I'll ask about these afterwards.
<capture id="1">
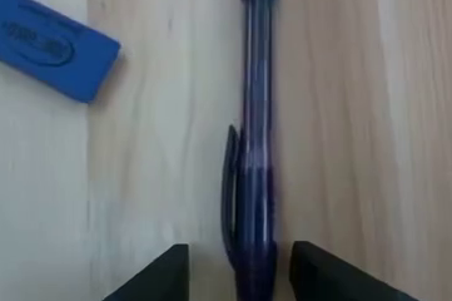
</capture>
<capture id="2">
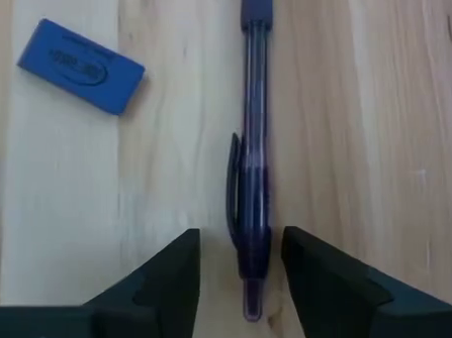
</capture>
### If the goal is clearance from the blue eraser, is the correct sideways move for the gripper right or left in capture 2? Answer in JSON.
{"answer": "right"}

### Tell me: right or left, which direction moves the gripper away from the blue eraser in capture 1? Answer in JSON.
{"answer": "right"}

